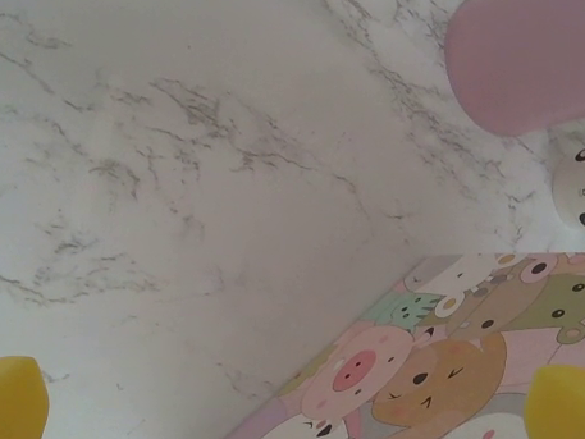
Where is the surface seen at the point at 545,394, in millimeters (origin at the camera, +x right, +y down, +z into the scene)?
(45, 31, 89)

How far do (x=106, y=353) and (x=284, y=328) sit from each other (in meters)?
0.10

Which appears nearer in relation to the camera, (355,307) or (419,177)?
(355,307)

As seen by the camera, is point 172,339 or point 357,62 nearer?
point 172,339

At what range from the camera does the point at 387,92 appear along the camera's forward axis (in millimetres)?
324

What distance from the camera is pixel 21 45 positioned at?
232 millimetres

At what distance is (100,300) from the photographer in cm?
23.9

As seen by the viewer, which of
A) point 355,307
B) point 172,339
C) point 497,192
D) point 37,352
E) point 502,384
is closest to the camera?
point 502,384

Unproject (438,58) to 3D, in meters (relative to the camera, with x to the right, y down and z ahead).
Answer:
(0.100, -0.110, 0.345)

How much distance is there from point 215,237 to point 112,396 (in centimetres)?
9.4

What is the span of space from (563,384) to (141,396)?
210 mm

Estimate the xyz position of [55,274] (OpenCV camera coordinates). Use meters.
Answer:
(-0.112, 0.026, 0.231)

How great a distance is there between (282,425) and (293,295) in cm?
7.2

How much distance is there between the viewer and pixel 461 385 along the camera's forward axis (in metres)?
0.20

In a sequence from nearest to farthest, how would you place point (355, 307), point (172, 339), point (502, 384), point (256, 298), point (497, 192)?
point (502, 384) < point (172, 339) < point (256, 298) < point (355, 307) < point (497, 192)

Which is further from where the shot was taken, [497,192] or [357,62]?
[497,192]

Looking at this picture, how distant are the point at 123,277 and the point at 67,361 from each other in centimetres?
4.7

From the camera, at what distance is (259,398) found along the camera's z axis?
27.1 cm

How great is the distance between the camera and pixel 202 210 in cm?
26.5

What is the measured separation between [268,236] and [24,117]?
0.14 metres

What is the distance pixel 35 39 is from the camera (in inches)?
9.25

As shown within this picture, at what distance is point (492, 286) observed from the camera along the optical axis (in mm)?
251

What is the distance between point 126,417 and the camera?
24.0 centimetres
